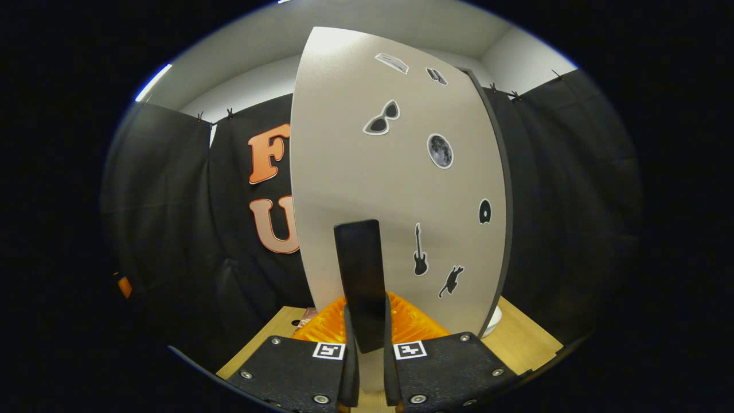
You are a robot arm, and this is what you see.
Prompt: Compared with the spot at pixel (465, 147), is the spot at pixel (316, 126) closer to the camera? Answer yes or no.
Response: yes

Prompt: Tell me the distance from the viewpoint to the spot at pixel (265, 234). (Unit: centimeters)
Response: 74.5 centimeters

Prompt: So how much further back is the spot at pixel (252, 261) than the spot at pixel (420, 336), then? (Unit: centimeters)
Response: 70.1 centimeters

Prompt: How far apart are the spot at pixel (465, 147) and the spot at pixel (265, 234) in real space, point to point? (Unit: centimeters)
Response: 84.3 centimeters

